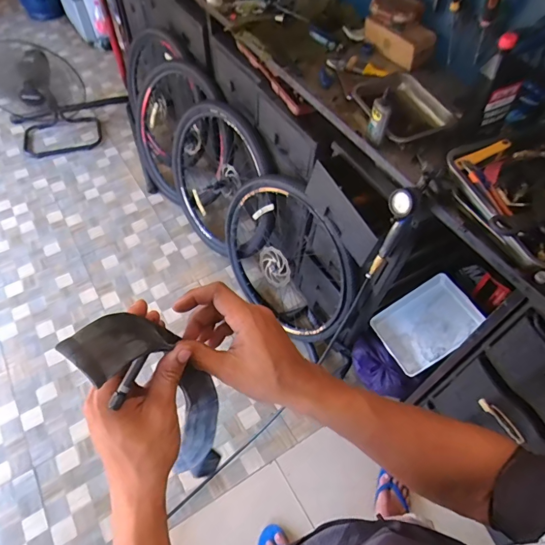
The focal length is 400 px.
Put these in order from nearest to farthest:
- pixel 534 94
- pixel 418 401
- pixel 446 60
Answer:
pixel 534 94, pixel 446 60, pixel 418 401

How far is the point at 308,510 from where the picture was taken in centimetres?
131.1

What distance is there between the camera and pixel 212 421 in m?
0.550

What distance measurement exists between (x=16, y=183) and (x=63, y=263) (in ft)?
2.095

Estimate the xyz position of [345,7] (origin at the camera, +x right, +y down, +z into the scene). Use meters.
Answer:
(0.253, -0.916, 1.383)

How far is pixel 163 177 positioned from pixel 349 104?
4.161ft

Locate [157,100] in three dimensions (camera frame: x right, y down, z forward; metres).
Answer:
(-0.540, -0.811, 1.883)

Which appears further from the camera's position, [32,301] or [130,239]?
[130,239]

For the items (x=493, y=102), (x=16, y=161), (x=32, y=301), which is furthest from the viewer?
(x=16, y=161)

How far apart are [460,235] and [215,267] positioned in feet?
3.908

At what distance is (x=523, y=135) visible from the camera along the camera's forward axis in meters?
1.055

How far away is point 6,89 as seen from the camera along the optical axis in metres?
2.217

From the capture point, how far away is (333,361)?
1578 millimetres

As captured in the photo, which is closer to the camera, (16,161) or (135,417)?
(135,417)

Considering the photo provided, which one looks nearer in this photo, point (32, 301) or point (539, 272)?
point (539, 272)

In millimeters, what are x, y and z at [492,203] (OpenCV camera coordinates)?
(407, -127, 738)

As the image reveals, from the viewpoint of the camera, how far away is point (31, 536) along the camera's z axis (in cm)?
124.0

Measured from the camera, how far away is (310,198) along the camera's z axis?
121.0 cm

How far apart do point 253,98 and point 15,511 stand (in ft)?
5.120

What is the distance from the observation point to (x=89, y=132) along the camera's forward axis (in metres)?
2.331

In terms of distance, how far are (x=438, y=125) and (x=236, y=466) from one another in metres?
1.214

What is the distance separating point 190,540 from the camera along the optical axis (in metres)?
1.233

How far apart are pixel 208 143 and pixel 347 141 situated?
908 mm
